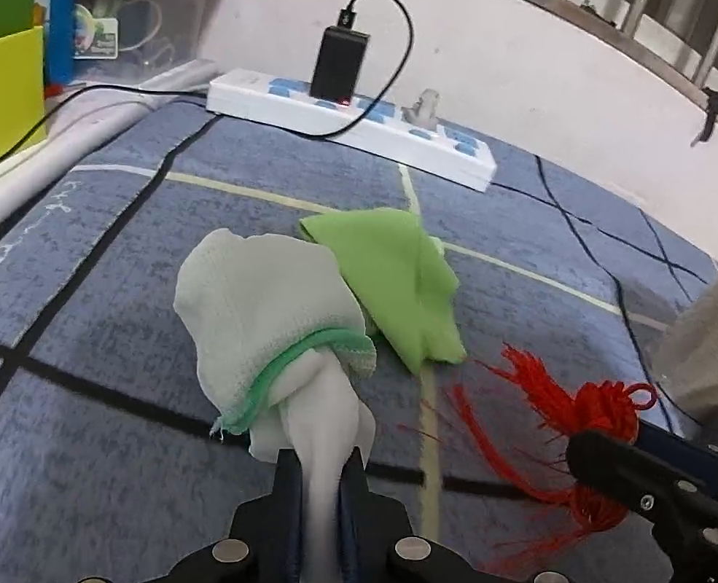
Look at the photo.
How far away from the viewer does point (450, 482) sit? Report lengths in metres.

0.157 m.

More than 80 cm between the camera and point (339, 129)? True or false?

False.

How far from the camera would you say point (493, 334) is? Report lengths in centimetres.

23.0 cm.

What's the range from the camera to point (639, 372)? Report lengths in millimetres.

250 mm.

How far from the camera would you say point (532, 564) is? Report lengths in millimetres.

137 mm.

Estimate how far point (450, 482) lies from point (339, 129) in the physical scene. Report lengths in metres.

0.297 m.

